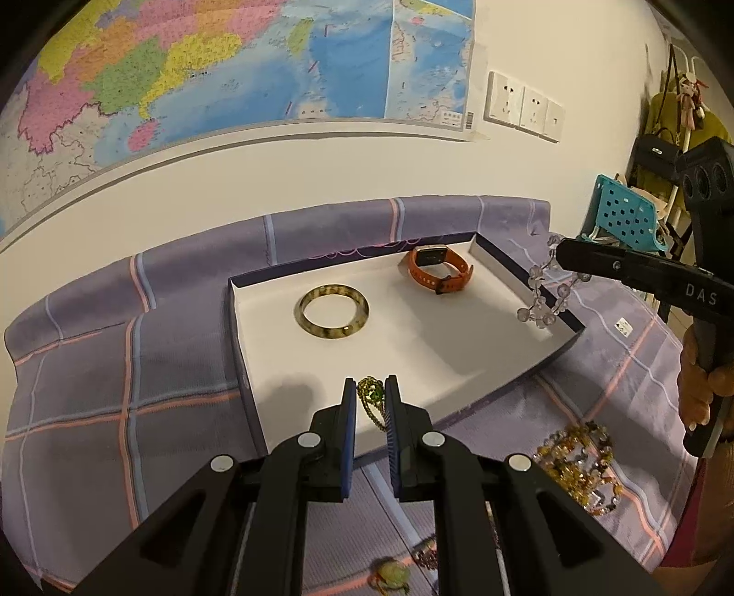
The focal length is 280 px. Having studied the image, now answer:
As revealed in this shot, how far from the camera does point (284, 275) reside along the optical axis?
0.852 feet

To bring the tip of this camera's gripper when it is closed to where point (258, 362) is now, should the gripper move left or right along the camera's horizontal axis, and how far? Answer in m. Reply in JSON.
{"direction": "left", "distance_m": 0.086}

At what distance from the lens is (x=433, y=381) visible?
20.8 centimetres

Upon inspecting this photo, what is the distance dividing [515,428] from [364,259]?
0.707 ft

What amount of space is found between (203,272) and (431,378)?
0.268 metres

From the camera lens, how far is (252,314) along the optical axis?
244 mm

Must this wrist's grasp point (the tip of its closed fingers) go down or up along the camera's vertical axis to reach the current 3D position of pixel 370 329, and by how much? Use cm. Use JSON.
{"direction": "up", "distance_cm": 2.4}

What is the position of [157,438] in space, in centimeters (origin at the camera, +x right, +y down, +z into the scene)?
(-15.2, 8.8, 14.7)

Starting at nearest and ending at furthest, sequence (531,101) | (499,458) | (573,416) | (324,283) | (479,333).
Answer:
(499,458), (573,416), (479,333), (324,283), (531,101)

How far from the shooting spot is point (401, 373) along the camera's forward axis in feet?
0.696

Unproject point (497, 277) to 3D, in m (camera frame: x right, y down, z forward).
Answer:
(0.159, -0.049, 0.319)

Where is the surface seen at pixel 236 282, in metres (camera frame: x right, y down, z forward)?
(-0.122, -0.032, 0.240)

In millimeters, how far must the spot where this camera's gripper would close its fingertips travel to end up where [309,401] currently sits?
76

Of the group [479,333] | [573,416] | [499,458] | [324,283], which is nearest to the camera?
[499,458]

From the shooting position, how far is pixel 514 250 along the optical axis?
0.369 metres

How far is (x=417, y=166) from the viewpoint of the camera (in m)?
0.350

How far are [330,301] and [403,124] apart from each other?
0.813ft

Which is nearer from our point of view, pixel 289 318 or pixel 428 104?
pixel 289 318

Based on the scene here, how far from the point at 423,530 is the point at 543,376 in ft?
0.557

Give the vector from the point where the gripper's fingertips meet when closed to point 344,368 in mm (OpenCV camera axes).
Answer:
(-18, 5, 81)

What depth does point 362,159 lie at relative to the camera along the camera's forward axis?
313mm

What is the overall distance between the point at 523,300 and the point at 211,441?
0.332 metres

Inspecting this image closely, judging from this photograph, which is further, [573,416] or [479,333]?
[479,333]

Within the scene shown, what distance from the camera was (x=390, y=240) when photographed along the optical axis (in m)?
0.377

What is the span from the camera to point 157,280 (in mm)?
256

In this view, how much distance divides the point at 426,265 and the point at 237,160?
0.247 m

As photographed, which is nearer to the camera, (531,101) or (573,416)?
(573,416)
